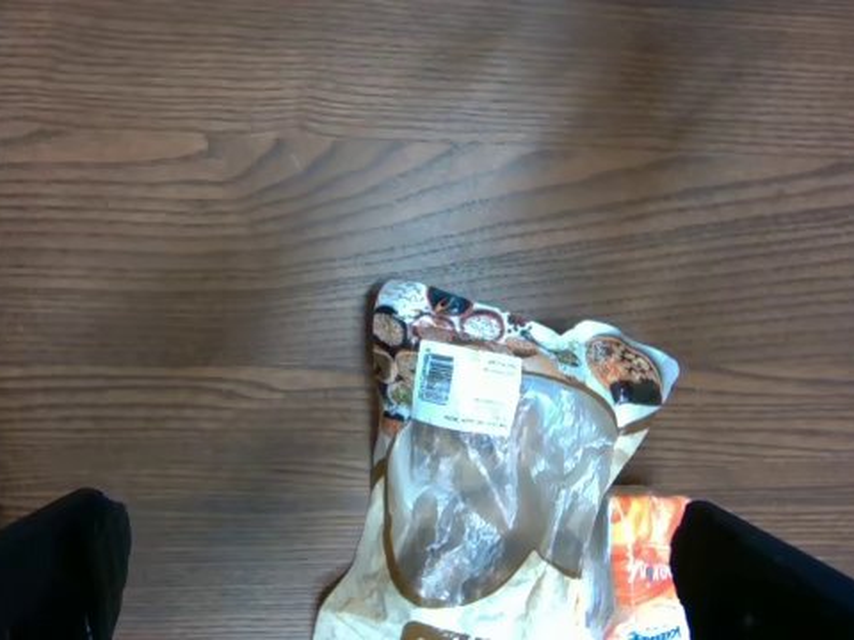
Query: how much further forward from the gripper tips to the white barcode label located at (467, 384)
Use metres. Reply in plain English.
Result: The along-axis distance from the fingertips to the white barcode label located at (467, 384) works out to 0.160 m.
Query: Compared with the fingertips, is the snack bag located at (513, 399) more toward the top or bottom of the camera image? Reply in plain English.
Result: The snack bag located at (513, 399) is closer to the top edge than the fingertips.
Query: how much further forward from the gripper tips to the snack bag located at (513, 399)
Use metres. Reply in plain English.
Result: The along-axis distance from the fingertips to the snack bag located at (513, 399) works out to 0.157 m.
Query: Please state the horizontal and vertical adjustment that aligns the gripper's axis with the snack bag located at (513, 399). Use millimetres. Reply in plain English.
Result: Aligning the claw with the snack bag located at (513, 399) in the gripper's own frame takes 55 mm right and 79 mm down.
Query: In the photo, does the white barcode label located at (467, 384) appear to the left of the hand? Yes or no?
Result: No.
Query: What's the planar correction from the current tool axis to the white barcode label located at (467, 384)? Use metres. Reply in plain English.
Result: In the end effector's frame, pointing the fingers straight at the white barcode label located at (467, 384) calls for a shift of 0.034 m right and 0.073 m down.
